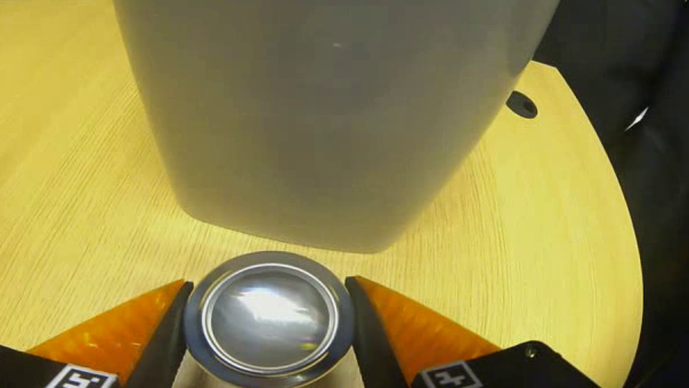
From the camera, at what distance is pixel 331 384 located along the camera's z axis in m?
0.200

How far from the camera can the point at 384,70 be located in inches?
4.70

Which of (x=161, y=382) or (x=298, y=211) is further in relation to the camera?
(x=298, y=211)

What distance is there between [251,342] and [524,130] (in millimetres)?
411

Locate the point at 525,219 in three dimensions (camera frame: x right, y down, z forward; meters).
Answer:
(0.173, 0.034, 0.319)

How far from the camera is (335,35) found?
10.7 centimetres

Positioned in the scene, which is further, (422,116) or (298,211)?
(298,211)

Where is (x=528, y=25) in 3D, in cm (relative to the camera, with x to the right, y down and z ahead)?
(6.8, -6.1, 10.4)

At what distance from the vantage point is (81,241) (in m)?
0.204

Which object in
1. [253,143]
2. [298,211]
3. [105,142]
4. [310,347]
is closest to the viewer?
[310,347]

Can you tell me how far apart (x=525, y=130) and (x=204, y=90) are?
1.294ft

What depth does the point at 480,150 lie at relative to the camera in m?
0.367

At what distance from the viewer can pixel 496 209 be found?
12.56 inches

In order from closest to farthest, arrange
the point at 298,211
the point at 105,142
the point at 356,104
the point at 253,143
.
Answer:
the point at 356,104, the point at 253,143, the point at 298,211, the point at 105,142

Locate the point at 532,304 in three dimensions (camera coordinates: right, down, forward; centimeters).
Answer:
(16.0, 10.9, 26.5)

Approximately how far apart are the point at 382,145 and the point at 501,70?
62mm

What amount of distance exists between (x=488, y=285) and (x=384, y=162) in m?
0.174

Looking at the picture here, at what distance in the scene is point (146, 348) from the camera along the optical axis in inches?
3.46

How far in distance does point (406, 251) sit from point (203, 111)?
7.49 inches

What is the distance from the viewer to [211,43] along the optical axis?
4.36 inches

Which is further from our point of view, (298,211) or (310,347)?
(298,211)

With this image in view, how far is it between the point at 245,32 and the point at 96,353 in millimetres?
124

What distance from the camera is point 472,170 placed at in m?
0.344
